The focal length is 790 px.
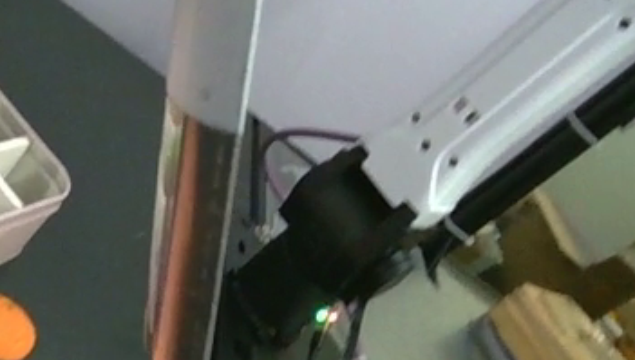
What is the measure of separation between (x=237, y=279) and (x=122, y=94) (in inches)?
8.13

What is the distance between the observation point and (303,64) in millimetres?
825

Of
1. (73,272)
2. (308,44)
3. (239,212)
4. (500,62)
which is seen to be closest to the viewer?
(73,272)

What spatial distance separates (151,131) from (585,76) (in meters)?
0.333

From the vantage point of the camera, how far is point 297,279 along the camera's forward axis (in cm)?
53.8

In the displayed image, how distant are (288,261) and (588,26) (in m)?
0.225

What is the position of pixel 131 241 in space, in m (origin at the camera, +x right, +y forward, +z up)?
(-0.129, 0.532, -0.042)

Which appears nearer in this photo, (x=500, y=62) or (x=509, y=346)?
(x=500, y=62)

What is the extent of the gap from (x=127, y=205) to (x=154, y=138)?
111 mm

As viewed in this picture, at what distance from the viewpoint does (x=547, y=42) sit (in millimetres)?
494

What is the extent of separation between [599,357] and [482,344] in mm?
135

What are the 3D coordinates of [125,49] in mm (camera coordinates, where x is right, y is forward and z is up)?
(-196, 791, 133)

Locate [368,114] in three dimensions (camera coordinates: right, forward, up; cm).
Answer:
(4.8, 86.4, 6.7)

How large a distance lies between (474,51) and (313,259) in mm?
383

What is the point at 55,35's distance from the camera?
0.647m

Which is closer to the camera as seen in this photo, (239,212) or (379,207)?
(379,207)

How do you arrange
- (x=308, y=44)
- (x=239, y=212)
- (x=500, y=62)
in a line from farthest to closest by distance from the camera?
(x=308, y=44) > (x=239, y=212) > (x=500, y=62)

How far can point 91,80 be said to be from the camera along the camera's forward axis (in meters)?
0.639

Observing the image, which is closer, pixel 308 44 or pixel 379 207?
pixel 379 207

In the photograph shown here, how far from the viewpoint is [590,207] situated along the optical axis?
3.431m

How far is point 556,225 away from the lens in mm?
3467

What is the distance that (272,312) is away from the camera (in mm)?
547

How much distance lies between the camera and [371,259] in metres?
0.521
